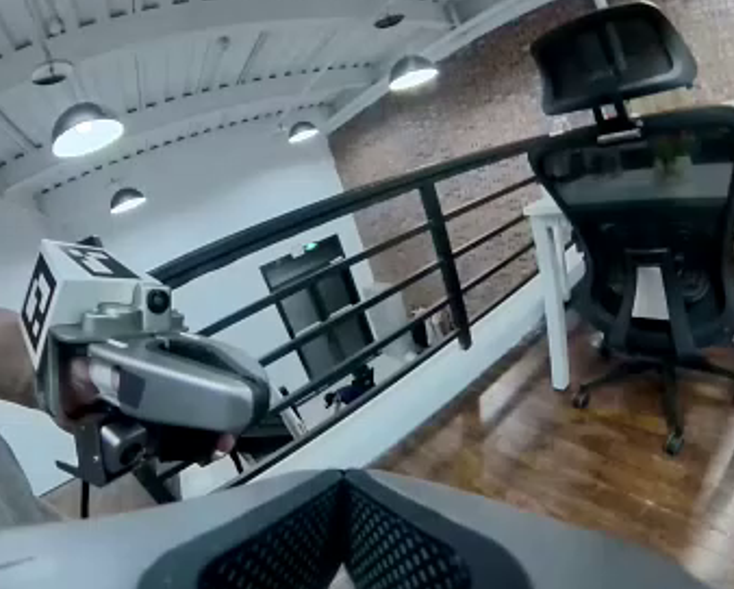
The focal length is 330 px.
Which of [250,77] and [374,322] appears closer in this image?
[250,77]

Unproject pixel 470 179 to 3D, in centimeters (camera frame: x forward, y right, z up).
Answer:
(437.6, 143.3, 160.1)

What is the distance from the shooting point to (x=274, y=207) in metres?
5.928

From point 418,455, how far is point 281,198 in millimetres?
5676

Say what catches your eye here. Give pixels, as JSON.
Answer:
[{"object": "chair", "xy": [654, 211]}]

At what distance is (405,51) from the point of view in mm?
4269

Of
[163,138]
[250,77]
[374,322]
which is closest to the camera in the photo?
[250,77]

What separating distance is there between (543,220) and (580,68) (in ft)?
1.677

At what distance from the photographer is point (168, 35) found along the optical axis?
1.861 metres

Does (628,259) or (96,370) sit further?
(628,259)

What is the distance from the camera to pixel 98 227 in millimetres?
4287

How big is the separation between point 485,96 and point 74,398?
15.020 feet

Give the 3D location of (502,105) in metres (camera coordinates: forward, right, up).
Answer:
(3.508, 1.620, 2.249)

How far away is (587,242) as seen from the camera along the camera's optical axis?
834 millimetres

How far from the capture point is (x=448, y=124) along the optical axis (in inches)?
167.32

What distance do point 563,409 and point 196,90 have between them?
4747 millimetres

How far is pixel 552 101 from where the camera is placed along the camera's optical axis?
62.3 cm

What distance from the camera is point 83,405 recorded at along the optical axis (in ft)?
0.504
